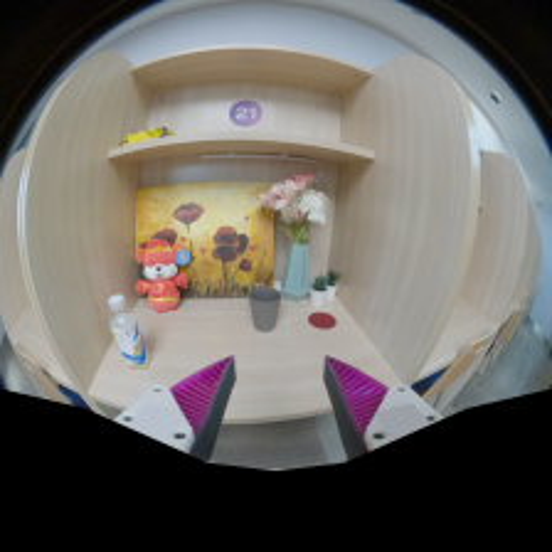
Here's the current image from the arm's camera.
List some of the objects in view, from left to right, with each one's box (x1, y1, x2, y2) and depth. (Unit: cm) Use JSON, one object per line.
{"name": "plastic bottle", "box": [108, 293, 148, 367], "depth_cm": 35.6}
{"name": "yellow toy", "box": [121, 126, 175, 145], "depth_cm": 41.7}
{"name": "flower painting", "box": [136, 182, 274, 298], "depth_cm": 69.8}
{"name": "red plush toy", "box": [136, 239, 190, 313], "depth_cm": 58.8}
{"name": "gray cup", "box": [249, 286, 281, 333], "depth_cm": 53.6}
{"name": "pink and white flower", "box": [259, 180, 301, 212], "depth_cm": 58.3}
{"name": "teal vase", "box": [281, 244, 310, 301], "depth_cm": 69.8}
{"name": "red round coaster", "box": [308, 313, 338, 330], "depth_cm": 64.6}
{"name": "small potted plant", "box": [310, 276, 328, 308], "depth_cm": 72.3}
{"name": "small potted plant", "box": [328, 269, 340, 301], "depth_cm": 74.9}

